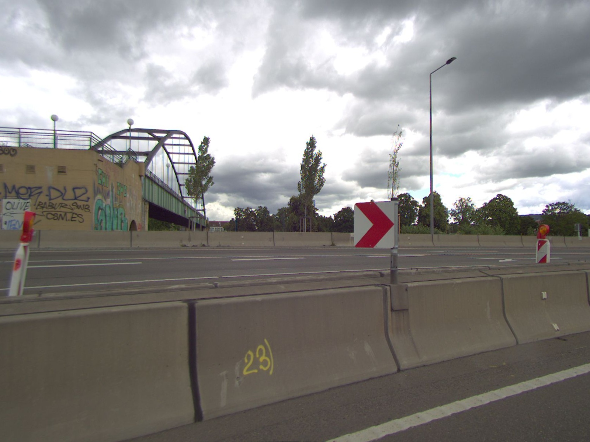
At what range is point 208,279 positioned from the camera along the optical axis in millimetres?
8328

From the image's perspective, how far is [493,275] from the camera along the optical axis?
480 centimetres

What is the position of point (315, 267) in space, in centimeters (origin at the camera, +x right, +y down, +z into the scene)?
(60, 136, 1100)

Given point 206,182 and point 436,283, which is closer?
point 436,283

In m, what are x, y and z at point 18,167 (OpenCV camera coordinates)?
(-12.91, -2.38, 16.79)

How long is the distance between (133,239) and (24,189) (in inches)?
222

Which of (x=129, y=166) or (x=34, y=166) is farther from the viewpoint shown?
(x=129, y=166)

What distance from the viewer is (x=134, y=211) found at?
83.4 ft

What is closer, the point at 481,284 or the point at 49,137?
the point at 481,284

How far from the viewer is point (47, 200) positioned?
16945 mm

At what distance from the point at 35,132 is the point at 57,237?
217 inches

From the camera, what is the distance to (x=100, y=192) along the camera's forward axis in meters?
18.8

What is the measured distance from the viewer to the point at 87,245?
51.0ft

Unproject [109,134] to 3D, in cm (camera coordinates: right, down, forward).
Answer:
(-1940, -871, 3772)

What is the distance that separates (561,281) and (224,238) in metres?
15.0

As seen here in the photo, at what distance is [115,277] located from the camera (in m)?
8.34

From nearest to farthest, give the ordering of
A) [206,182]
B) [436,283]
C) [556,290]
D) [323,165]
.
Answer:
[436,283] → [556,290] → [206,182] → [323,165]

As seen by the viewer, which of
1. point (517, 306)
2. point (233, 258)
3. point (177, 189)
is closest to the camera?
point (517, 306)

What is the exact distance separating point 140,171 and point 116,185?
5.13 meters

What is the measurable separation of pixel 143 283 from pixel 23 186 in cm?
1336

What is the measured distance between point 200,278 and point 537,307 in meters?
6.57

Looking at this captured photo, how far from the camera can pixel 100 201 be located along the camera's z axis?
18.8 metres

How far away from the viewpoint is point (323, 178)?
23.0 meters
